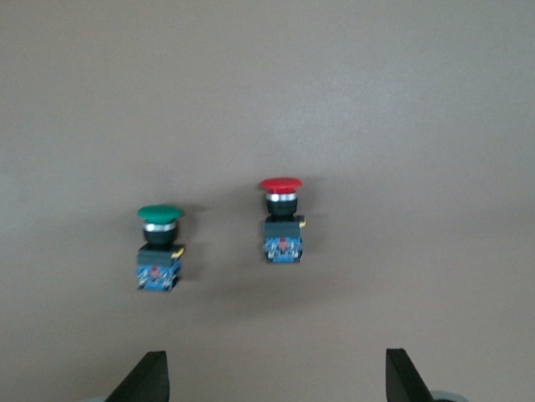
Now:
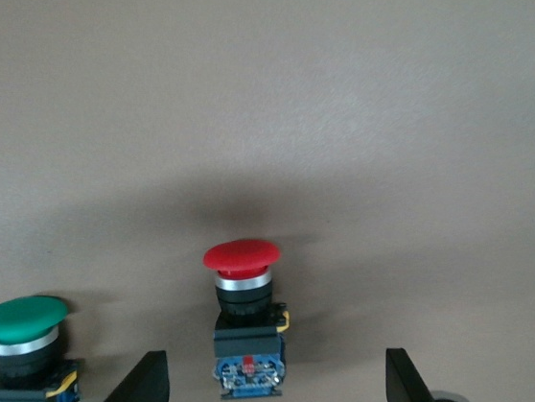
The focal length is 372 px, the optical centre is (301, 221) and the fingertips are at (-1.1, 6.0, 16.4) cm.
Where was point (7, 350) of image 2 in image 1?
[151, 228]
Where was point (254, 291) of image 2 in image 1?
[287, 202]
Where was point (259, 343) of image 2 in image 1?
[289, 231]
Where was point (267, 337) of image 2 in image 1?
[294, 227]
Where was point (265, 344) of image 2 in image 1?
[292, 231]
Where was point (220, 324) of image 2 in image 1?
[268, 219]
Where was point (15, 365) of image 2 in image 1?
[156, 237]
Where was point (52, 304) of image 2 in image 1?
[172, 208]
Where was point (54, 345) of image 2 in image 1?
[173, 231]
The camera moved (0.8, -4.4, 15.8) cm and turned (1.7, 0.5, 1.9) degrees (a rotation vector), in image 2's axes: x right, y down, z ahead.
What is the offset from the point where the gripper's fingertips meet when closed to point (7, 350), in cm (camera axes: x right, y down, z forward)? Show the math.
Match in image 1: (151, 228)
Lens distortion: small
Without the rotation = (151, 228) rotated by (-1.7, -0.5, -1.9) degrees = (148, 244)
Disparity in x = 148 - 7 = 141 px
Pixels from centre = 148 - 301 = -153 px
Depth = (focal length · move right - pixels from centre · move ahead) / disparity = (372 · 0.8 - (-153) · 15.8) / 141 = (297.6 - (-2417.4)) / 141 = 2715 / 141 = 19.3 cm
Right of the camera ≈ -15.4 cm
Down from the camera ≈ 6.8 cm
Offset = (right, down, depth) - fingertips = (-15.4, 6.8, 19.3) - (-1.1, 6.0, 16.4) = (-14.3, 0.8, 2.9) cm
Would closing now pinch that exact spot? no
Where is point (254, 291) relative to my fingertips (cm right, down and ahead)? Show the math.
Match in image 1: (287, 202)
Lens distortion: small
Without the rotation = (287, 202) rotated by (-1.7, -0.5, -1.9) degrees = (283, 214)
Disparity in y = 214 - 291 = -77 px
Pixels from centre = 214 - 221 = -7 px
Depth = (focal length · move down - pixels from centre · move ahead) / disparity = (372 · (-4.4) - (-7) · 15.8) / (-77) = (-1636.8 - (-110.6)) / (-77) = -1526.2 / (-77) = 19.8 cm
Right of the camera = (x - centre x) · depth / focal length = (254 - 301) · 19.8 / 372 = -2.5 cm
Down from the camera = (y - centre y) · depth / focal length = (291 - 221) · 19.8 / 372 = 3.7 cm
Offset = (right, down, depth) - fingertips = (-2.5, 3.7, 19.8) - (-1.1, 6.0, 16.4) = (-1.4, -2.3, 3.4) cm
Would closing now pinch that exact spot? no
